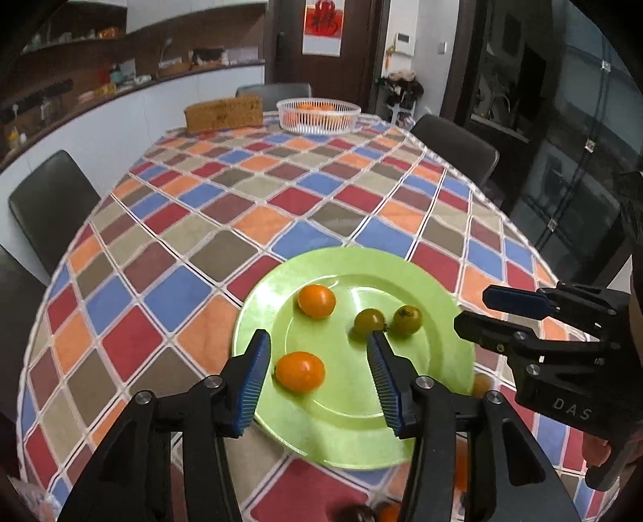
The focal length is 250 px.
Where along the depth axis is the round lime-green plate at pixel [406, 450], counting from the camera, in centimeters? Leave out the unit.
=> 13.9
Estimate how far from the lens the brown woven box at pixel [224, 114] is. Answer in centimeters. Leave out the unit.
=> 61.5
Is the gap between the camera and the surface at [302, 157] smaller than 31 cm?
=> nope
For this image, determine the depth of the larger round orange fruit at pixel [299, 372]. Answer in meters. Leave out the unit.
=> 0.172
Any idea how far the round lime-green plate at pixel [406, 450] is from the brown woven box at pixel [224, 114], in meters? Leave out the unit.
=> 0.864
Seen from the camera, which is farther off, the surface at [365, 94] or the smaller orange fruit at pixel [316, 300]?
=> surface at [365, 94]
